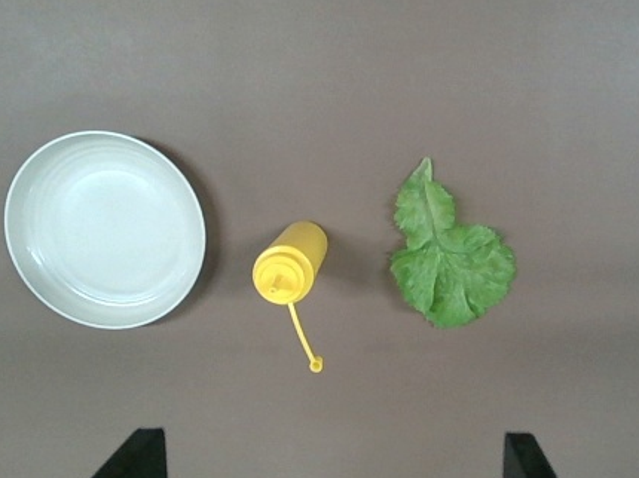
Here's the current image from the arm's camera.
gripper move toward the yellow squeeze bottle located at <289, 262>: left 5.4 centimeters / up 0.9 centimeters / forward 27.6 centimeters
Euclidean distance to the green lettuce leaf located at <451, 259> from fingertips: 41.8 centimeters
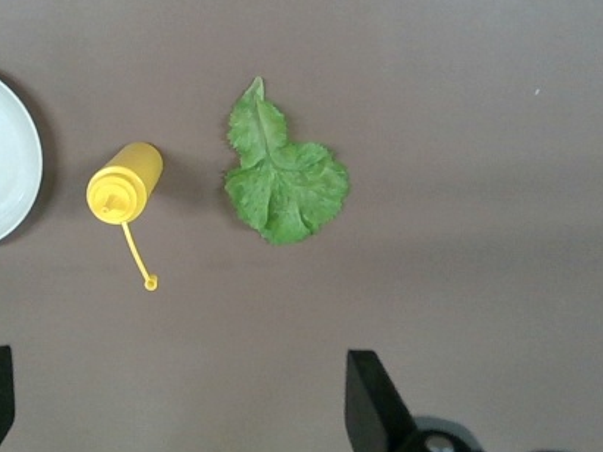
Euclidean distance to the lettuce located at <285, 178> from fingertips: 41.8 centimeters
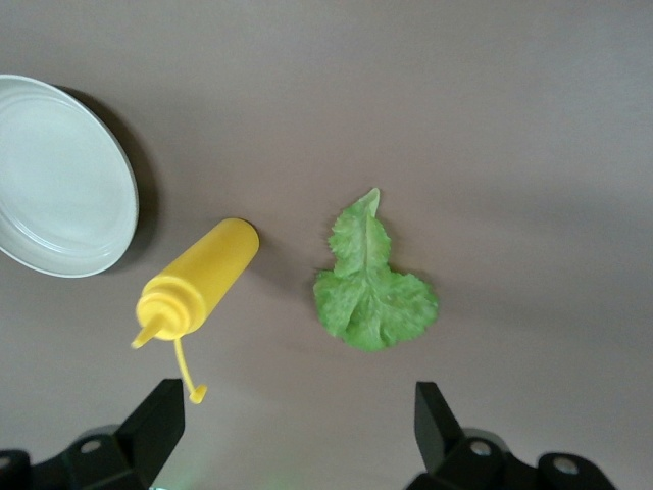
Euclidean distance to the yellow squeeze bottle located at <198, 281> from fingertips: 14.6 centimeters
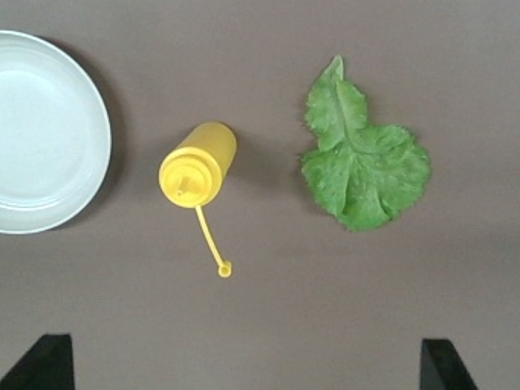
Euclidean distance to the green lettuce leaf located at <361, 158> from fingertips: 41.7 centimeters
